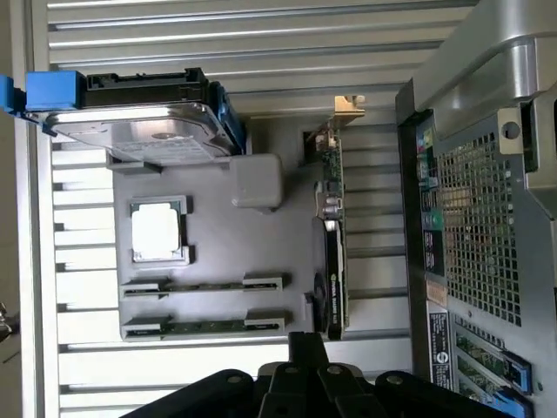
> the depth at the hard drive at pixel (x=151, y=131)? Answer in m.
About 0.209 meters.
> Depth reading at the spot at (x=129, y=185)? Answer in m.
About 0.330 meters.
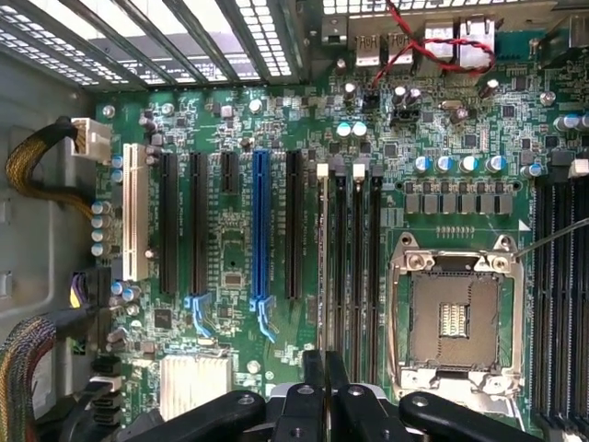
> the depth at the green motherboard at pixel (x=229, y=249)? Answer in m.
About 0.234 meters.
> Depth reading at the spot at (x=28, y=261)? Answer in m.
About 0.203 meters.
